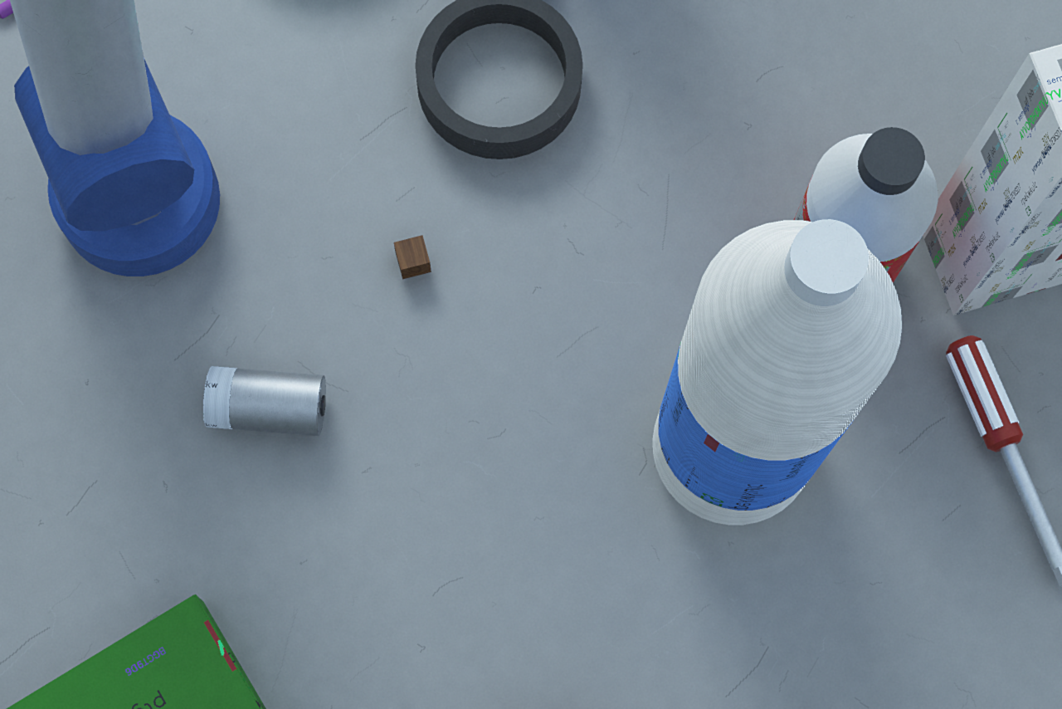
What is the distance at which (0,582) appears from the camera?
969mm

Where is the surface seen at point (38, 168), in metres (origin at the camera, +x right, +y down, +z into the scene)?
(-0.279, -0.106, 1.036)

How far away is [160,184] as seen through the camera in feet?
3.052

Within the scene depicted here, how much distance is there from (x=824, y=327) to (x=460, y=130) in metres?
0.355

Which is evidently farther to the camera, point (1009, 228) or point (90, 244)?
point (90, 244)

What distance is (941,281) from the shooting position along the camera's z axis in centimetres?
102.0

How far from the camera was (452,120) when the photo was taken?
1.021 meters

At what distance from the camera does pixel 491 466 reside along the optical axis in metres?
0.990

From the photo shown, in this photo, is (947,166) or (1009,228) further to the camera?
(947,166)

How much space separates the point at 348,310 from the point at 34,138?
19.4 cm

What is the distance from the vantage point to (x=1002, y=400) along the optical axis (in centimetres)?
98.3

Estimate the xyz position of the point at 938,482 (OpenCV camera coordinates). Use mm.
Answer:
(221, 70, 991)

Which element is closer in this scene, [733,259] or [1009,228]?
[733,259]

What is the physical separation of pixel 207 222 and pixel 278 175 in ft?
0.174

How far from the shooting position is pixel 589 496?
3.235 feet

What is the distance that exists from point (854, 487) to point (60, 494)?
0.429 meters

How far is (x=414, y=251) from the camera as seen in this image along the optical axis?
1.007 metres
